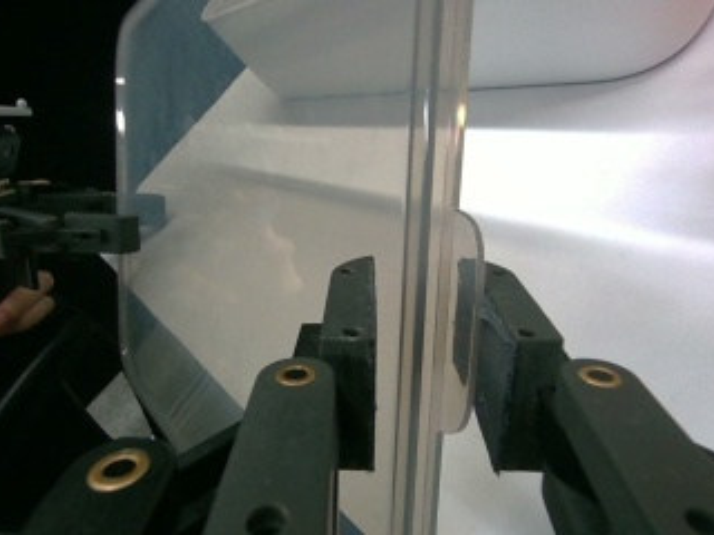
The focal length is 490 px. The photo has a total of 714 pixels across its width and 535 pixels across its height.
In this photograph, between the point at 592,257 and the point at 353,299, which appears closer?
the point at 353,299

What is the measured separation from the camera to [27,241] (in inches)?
11.04

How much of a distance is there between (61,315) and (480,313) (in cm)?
36.4

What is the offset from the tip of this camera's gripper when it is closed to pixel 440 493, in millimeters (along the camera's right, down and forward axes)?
(10, 57, 22)

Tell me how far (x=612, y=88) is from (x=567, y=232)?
0.069 m

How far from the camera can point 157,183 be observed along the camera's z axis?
28.5cm

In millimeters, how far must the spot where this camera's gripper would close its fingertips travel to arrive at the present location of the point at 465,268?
29

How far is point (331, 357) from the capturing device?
75 millimetres

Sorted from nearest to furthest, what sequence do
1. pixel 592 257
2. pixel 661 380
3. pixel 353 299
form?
1. pixel 353 299
2. pixel 661 380
3. pixel 592 257

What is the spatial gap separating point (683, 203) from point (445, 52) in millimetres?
113

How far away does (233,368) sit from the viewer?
22.8cm

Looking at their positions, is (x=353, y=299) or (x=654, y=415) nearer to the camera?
(x=654, y=415)

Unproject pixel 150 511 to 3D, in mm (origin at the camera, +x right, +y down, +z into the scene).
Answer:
(-21, 25, 50)

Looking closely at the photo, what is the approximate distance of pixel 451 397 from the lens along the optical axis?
0.282 ft

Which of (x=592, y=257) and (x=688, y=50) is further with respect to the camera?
(x=688, y=50)

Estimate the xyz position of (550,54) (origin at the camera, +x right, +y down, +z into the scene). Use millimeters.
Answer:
(75, -83, 185)

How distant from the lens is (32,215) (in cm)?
28.6

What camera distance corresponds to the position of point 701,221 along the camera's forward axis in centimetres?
13.5

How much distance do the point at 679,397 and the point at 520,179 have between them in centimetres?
9.7

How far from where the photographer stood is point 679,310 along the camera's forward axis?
4.94 inches

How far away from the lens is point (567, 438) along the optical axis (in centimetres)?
6.7

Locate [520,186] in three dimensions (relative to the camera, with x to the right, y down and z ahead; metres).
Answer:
(0.063, -0.031, 0.183)

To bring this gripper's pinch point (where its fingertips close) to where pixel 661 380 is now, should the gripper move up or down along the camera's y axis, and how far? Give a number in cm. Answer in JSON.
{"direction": "down", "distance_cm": 2.2}

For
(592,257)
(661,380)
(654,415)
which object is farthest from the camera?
(592,257)

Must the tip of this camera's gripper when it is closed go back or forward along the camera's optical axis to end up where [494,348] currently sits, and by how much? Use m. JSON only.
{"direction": "back", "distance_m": 0.033}

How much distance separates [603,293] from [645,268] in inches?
0.54

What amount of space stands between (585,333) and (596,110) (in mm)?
95
